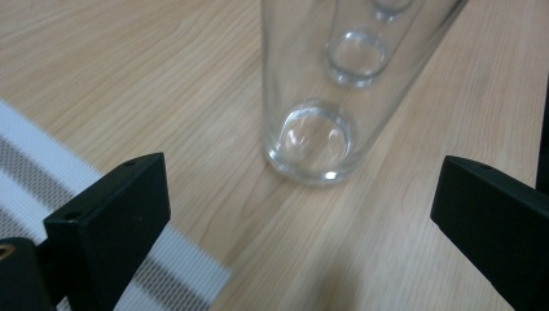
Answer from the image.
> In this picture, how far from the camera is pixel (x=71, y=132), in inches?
6.2 in.
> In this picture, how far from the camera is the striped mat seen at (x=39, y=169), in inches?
5.7 in.
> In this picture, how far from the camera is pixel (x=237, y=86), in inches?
7.2 in.
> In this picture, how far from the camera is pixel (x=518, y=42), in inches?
8.9 in.
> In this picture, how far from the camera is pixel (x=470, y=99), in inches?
7.4 in.
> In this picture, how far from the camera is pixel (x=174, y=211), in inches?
5.4 in.
